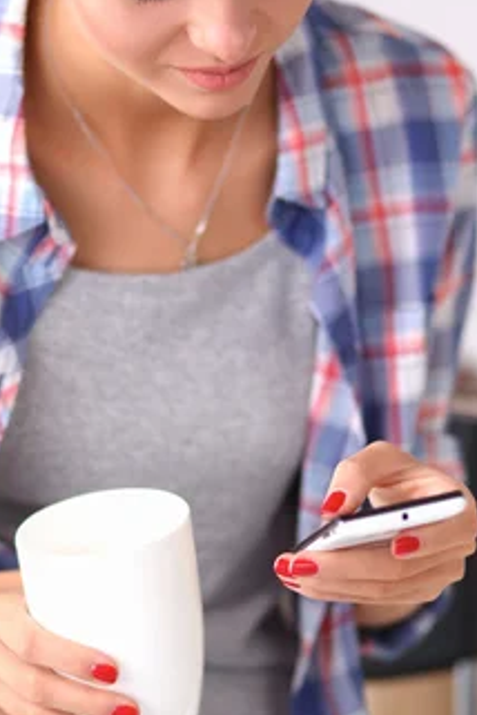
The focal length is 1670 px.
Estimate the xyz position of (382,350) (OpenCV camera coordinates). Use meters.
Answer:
(0.11, 0.00, 1.24)

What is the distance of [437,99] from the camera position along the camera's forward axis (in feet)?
4.14

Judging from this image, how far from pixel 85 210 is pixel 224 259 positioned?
0.10 meters

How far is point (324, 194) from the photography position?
1207 mm

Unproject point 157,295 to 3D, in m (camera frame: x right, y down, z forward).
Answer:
(-0.06, -0.04, 1.15)

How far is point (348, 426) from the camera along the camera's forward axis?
3.86 feet

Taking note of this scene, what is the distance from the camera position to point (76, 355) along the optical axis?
115 centimetres

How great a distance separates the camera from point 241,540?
1.20 meters

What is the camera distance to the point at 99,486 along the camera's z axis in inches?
45.7

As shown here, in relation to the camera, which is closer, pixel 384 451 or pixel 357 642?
pixel 384 451

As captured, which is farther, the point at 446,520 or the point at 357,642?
the point at 357,642

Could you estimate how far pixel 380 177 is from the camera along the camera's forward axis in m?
1.25

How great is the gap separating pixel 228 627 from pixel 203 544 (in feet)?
0.24

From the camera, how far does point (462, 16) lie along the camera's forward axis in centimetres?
245

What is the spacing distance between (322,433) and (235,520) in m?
0.09

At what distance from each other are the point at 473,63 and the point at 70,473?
4.80 feet

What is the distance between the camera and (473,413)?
4.80ft

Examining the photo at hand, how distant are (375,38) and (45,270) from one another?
333 mm

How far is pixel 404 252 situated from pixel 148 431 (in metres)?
0.24

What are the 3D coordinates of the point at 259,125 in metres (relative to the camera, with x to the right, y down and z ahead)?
(0.02, -0.17, 1.26)
